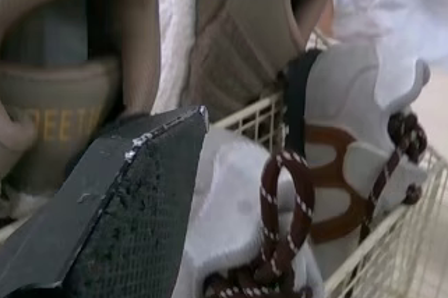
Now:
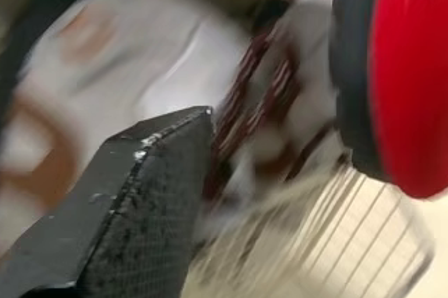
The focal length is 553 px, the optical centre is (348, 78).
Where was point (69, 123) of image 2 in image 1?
hidden
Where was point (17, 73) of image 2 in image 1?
hidden
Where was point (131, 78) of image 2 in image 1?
hidden
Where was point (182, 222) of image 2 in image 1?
on the gripper
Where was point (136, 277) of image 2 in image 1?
on the gripper
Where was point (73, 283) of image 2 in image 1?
on the gripper
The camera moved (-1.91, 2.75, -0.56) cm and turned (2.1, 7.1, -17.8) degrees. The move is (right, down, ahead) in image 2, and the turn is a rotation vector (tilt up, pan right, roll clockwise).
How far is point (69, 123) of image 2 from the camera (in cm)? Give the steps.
Same point in image 1: hidden, so can't triangulate
Depth ≈ 15.2 cm
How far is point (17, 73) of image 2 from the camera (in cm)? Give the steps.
Same point in image 1: hidden, so can't triangulate
Depth ≈ 15.7 cm
